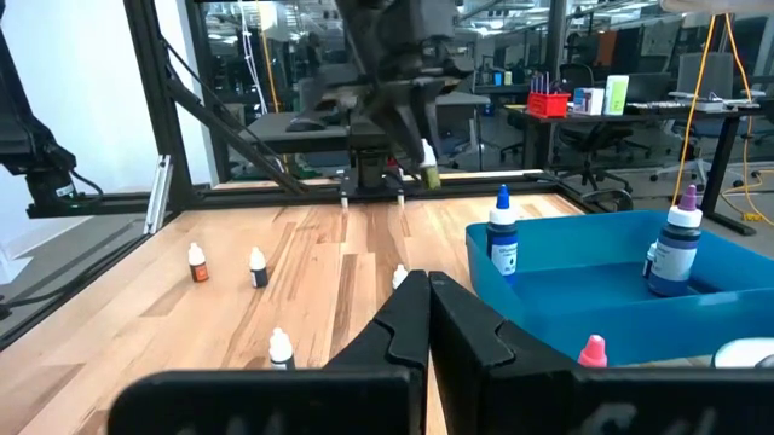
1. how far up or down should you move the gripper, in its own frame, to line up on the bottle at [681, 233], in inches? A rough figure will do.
Down: 4 in
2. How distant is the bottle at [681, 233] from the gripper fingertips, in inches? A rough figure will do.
About 16 in
